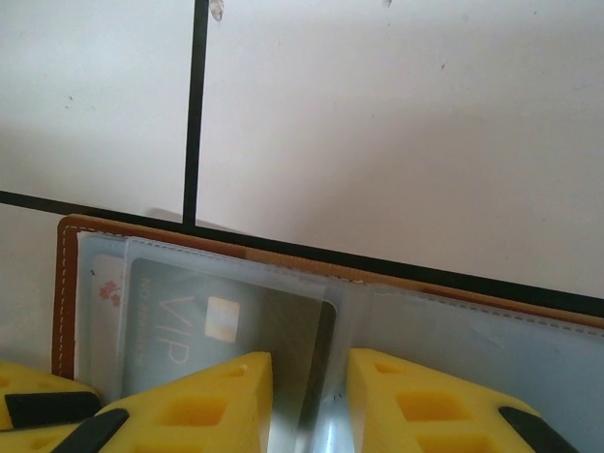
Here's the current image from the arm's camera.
I'd like to know the distance between point 264,223 and the dark VIP card near 236,322. Use centimetres. Use a full sentence. The Euclidean distance from point 264,223 to the dark VIP card near 236,322 measures 2.7 cm.
Guess how far the dark VIP card near 236,322 is from the lens. Use centimetres. Use a full sentence. The dark VIP card near 236,322 lies at roughly 10.0 cm from the camera.
i need the depth for point 448,214
Use centimetres. Tell me briefly. The camera depth at point 448,214 is 8.3 cm.
I want to know how far point 577,112 is from the camera. Use centimetres. Tell me briefly. The range from the camera to point 577,112 is 7.4 cm.
